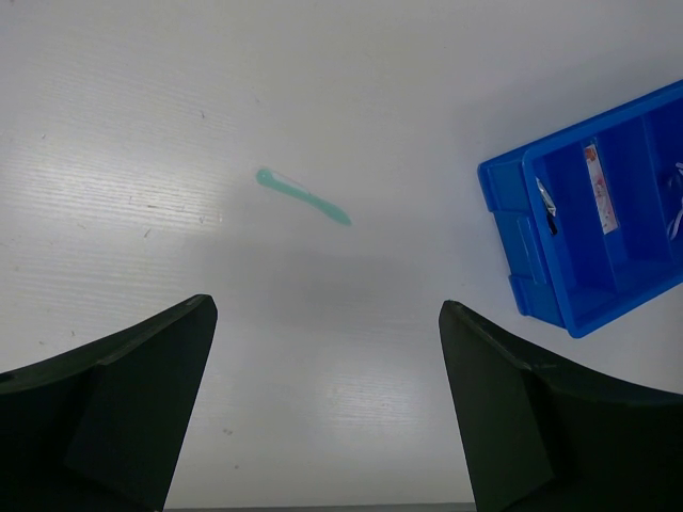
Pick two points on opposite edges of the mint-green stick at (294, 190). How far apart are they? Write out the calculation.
Actual span ≈ 10.2 cm
Edge pixels: (258, 172), (350, 219)
Apparent span = √((350 - 258)² + (219 - 172)²) = 103 px
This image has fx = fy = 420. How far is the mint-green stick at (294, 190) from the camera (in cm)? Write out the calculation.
Depth = focal length × actual span / apparent span = 420 × 10.2 / 103 = 41.6 cm
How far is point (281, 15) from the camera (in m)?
0.390
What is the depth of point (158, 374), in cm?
10.4
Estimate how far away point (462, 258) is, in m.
0.468
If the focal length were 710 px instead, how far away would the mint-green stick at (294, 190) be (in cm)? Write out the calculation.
Depth = focal length × actual span / apparent span = 710 × 10.2 / 103 = 70.3 cm
